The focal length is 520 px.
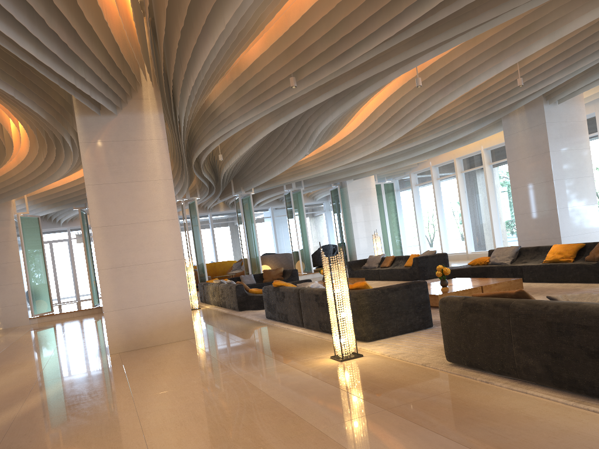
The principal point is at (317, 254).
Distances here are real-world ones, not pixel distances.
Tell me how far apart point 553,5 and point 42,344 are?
10287 mm

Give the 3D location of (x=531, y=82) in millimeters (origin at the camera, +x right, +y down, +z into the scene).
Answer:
(3999, -3211, 9696)

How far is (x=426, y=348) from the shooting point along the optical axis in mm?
5108

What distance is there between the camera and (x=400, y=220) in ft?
70.8

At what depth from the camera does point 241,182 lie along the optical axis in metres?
18.4

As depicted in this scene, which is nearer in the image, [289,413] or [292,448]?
[292,448]

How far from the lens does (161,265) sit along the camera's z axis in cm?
792

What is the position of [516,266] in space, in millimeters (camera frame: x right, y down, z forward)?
(3591, 225, 9372)

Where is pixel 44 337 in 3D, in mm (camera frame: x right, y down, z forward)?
(-5989, 1824, 11367)

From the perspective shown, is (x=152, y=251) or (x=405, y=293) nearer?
(x=405, y=293)

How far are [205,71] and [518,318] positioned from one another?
513cm

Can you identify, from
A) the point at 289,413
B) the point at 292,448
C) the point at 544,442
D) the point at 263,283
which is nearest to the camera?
the point at 544,442

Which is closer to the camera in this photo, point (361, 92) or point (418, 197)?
point (361, 92)

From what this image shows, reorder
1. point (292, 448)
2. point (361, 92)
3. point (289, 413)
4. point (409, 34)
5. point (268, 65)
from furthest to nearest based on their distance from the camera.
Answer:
point (361, 92), point (268, 65), point (409, 34), point (289, 413), point (292, 448)

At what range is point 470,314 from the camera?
4000 mm

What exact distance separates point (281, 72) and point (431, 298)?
400 cm

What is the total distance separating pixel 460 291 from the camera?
761 cm

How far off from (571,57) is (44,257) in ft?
51.9

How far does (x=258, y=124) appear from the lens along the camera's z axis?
1031 cm

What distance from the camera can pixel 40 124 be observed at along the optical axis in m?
8.21

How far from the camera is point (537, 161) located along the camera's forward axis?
11505 millimetres

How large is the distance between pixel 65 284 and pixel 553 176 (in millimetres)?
20257

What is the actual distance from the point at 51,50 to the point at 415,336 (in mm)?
4956
